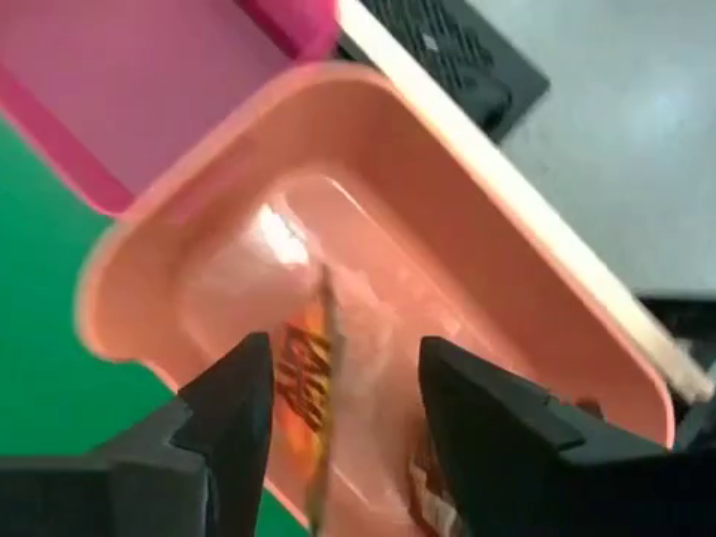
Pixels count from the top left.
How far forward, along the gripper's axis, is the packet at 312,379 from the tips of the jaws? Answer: 60 mm
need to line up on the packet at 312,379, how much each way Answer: 7 mm left, 46 mm down
